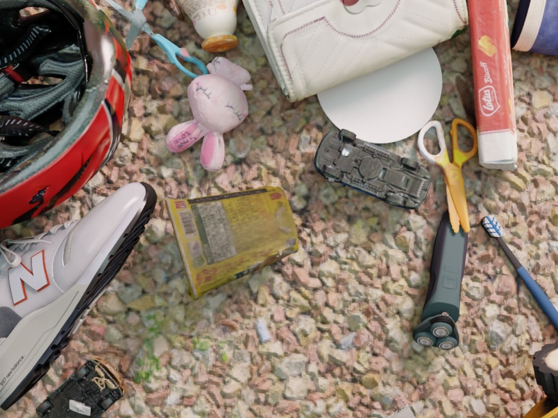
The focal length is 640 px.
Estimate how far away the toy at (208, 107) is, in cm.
63.2
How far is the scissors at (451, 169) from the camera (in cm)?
66.0
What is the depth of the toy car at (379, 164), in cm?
64.8
